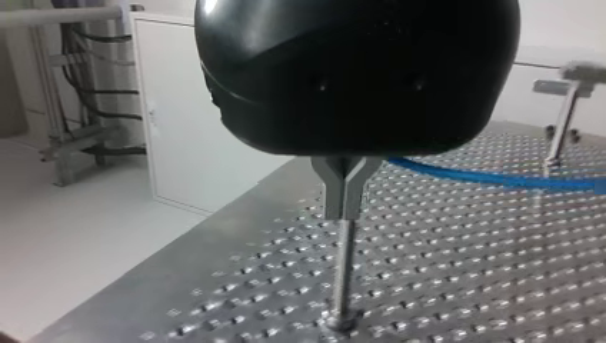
Compare the depth of the point at (428, 232) and the point at (45, 133); which is closer to the camera? Format: JSON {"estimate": "point at (428, 232)"}
Which is farther out, the point at (267, 165) or the point at (152, 210)? Format: JSON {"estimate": "point at (152, 210)"}
Depth-wise, the point at (155, 210) or the point at (96, 166): which comes first? Format: JSON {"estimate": "point at (155, 210)"}
